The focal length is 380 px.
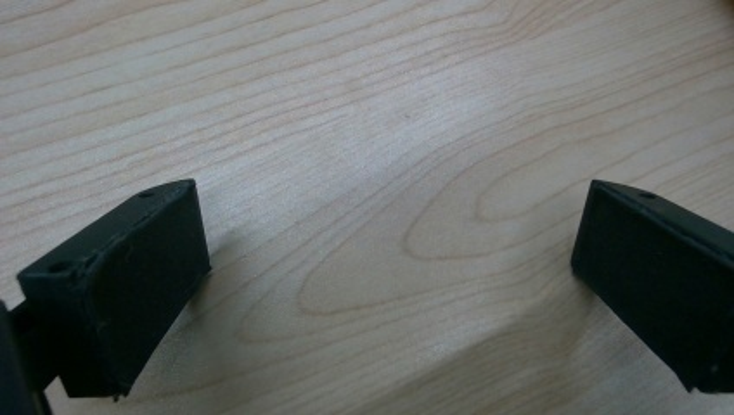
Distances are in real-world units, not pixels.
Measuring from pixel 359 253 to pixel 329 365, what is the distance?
0.027 metres

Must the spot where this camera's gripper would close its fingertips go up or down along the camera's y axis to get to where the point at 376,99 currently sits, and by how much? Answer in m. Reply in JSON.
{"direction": "up", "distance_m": 0.028}

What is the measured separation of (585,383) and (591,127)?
0.071 m

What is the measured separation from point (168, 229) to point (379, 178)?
0.054 m

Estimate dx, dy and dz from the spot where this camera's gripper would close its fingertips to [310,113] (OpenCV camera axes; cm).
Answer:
(-2.1, -2.3, 0.3)

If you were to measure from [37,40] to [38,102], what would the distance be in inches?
0.98

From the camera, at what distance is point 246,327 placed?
0.088 meters

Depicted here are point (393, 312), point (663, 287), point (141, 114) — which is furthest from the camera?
point (141, 114)

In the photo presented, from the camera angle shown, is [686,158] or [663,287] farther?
[686,158]

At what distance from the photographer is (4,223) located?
0.097 m

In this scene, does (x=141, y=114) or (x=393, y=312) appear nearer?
(x=393, y=312)

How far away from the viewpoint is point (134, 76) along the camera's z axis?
115mm

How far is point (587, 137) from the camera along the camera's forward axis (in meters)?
0.109

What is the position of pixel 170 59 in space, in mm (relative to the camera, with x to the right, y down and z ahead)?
(-62, -47, 118)

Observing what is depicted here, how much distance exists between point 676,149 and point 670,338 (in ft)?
0.232

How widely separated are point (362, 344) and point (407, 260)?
0.023 meters

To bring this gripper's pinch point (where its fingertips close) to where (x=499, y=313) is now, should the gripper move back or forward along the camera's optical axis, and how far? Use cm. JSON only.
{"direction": "back", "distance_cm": 1.8}

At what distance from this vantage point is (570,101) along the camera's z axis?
0.375ft

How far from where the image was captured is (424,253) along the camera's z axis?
0.313 feet

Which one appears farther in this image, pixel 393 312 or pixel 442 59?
pixel 442 59

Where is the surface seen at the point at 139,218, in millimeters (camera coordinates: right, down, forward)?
(-39, 2, 64)

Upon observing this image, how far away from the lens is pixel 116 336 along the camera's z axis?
0.187 feet

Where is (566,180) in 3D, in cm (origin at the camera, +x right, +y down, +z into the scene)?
(5.5, -0.8, 10.4)

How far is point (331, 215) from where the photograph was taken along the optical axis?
99 millimetres

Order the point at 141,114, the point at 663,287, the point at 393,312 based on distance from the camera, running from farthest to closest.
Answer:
the point at 141,114
the point at 393,312
the point at 663,287

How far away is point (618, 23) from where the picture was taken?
0.127 metres

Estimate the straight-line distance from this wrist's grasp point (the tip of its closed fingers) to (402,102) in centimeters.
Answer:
2.8
